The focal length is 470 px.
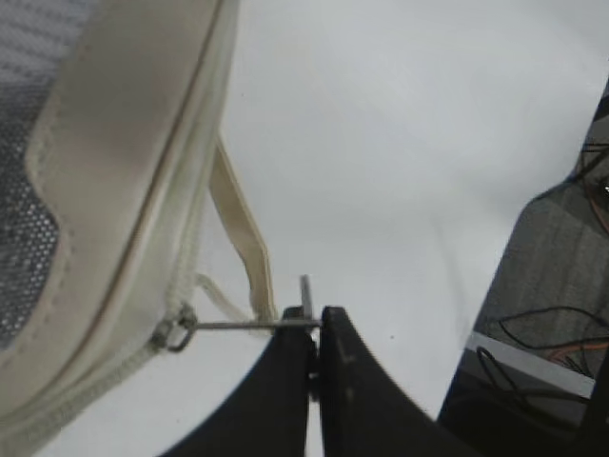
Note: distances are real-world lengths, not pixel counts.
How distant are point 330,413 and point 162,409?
16.8 cm

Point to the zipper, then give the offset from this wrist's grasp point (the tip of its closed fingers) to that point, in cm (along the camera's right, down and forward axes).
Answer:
(133, 357), offset (-8.6, 3.5, 10.9)

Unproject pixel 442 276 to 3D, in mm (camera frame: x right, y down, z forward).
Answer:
(85, 39, 287)

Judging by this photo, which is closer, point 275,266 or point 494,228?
point 275,266

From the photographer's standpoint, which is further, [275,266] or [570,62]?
[570,62]

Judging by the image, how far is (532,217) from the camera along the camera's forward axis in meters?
1.162

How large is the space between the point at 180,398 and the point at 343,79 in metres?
0.205

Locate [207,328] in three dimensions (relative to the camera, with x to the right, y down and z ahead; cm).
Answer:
(-5.0, 6.0, 24.1)

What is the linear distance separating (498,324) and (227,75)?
0.980 meters

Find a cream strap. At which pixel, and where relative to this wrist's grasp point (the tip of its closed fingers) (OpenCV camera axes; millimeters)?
(241, 238), offset (-38, -21, 137)

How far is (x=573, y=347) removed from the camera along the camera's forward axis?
1112 millimetres

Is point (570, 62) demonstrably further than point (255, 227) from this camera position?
Yes

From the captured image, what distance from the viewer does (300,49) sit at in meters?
0.291

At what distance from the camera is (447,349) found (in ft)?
0.909

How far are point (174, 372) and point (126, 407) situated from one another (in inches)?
1.02

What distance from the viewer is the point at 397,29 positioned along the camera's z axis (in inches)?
12.49

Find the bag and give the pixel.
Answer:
[124,172]

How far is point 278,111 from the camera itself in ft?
0.912

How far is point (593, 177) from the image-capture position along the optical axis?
1239 mm

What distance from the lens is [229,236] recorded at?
0.256m
